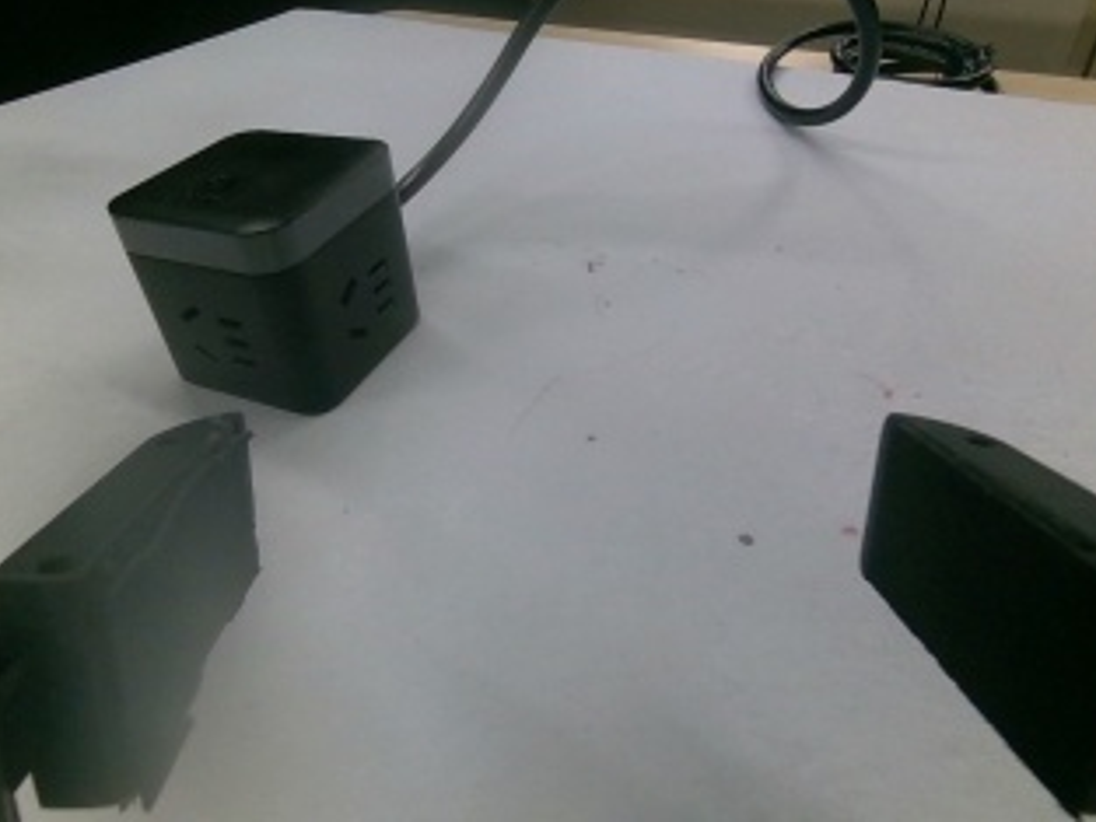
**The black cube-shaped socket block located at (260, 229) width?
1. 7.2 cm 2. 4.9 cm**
1

